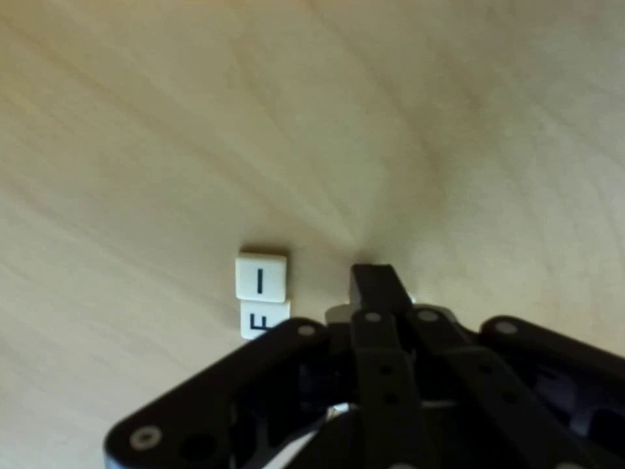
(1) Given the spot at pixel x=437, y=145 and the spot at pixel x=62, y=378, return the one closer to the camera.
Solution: spot at pixel x=437, y=145
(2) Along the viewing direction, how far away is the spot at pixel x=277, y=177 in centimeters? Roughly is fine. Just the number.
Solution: 16
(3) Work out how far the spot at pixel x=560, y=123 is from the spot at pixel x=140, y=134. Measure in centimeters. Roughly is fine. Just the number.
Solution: 13
